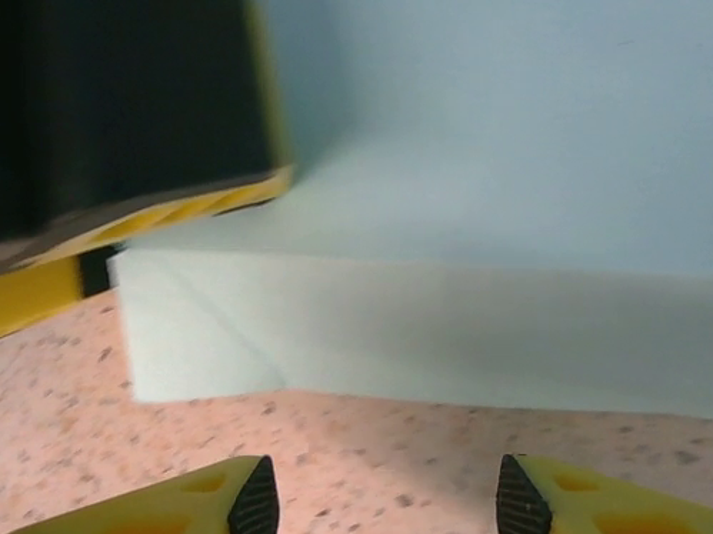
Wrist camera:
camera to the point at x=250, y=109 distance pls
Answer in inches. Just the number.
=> 3.7
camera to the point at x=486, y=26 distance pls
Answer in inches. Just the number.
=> 4.8
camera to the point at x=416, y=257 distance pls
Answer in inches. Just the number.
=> 5.0
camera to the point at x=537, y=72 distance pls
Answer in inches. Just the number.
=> 4.7
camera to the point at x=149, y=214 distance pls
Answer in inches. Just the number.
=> 3.2
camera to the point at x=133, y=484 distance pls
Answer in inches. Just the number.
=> 6.6
